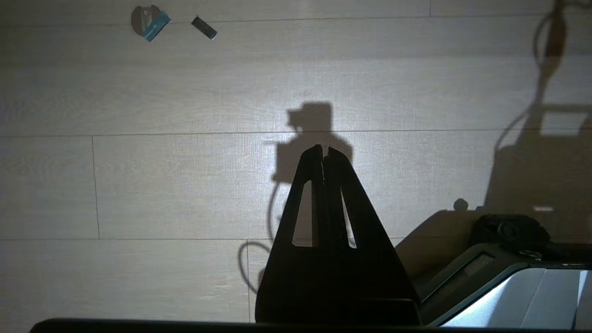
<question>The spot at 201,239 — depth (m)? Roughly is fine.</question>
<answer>0.57 meters</answer>
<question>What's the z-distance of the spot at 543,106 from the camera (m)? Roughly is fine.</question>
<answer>0.53 meters</answer>
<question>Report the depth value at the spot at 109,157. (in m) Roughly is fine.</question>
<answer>0.56 meters</answer>
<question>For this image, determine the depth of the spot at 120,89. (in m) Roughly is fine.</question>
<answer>0.55 meters</answer>
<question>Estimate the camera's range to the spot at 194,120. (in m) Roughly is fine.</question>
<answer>0.55 meters</answer>
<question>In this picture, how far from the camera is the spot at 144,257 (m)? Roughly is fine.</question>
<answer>0.57 meters</answer>
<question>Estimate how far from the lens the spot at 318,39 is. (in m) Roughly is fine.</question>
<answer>0.53 meters</answer>
